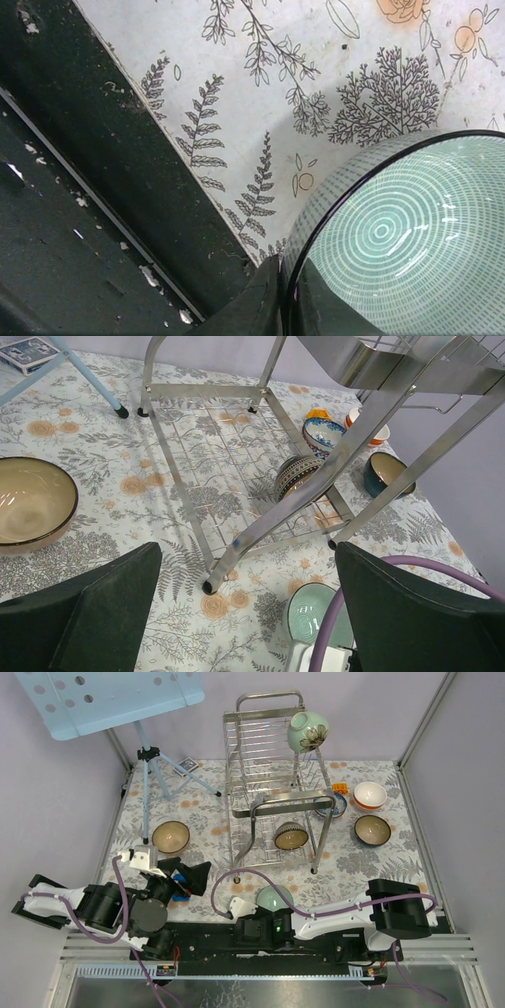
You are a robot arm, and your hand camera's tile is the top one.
Please report the distance between the lens and the black base rail at (33, 177). Answer in centimetres.
=> 13.2
gripper to the black base rail at (33, 177): go left or go right?
=> left
